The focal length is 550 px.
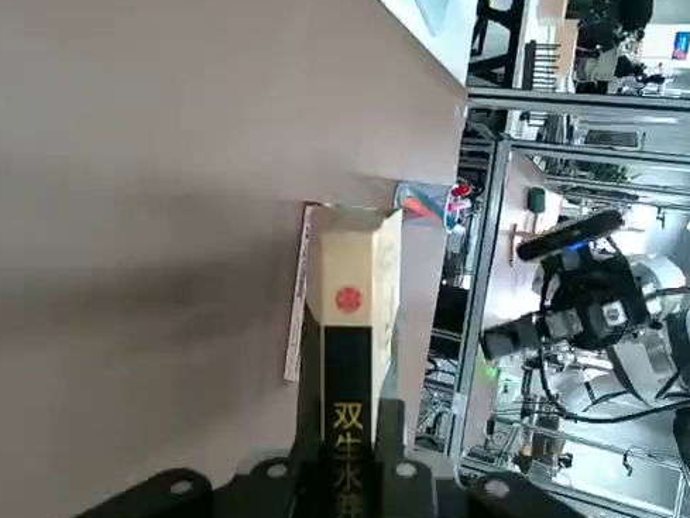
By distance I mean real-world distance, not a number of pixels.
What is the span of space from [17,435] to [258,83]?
0.376m

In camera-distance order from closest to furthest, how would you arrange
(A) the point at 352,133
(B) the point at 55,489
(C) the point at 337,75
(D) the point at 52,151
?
(D) the point at 52,151, (B) the point at 55,489, (C) the point at 337,75, (A) the point at 352,133

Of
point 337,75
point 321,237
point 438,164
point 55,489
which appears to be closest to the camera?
point 321,237

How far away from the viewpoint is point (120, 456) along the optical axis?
0.492m

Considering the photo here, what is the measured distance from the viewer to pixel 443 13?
1.028 metres

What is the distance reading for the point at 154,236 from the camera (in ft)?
1.581

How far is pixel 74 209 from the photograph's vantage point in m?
0.408

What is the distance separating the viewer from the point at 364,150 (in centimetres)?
82.3

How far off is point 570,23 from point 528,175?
2.046ft

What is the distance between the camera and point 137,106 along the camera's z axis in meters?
0.441

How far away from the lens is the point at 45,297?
0.400 meters

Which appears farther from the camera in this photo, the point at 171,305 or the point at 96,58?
the point at 171,305

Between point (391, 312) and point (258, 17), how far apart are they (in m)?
0.486

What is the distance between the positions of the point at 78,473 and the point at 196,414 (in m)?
0.137

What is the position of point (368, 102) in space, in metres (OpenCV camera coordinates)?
(0.036, -0.233, 0.811)

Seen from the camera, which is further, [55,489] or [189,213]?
[189,213]

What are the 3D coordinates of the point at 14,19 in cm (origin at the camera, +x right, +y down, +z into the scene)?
(-20.2, -14.8, 34.8)

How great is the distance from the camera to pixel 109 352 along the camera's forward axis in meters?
0.460

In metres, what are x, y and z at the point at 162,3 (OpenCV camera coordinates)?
(-0.145, -0.205, 0.445)

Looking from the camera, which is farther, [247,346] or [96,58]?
[247,346]

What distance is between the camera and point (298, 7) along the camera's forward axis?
2.007 ft

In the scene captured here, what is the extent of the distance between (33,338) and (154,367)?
0.422 ft

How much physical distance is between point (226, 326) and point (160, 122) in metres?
0.229
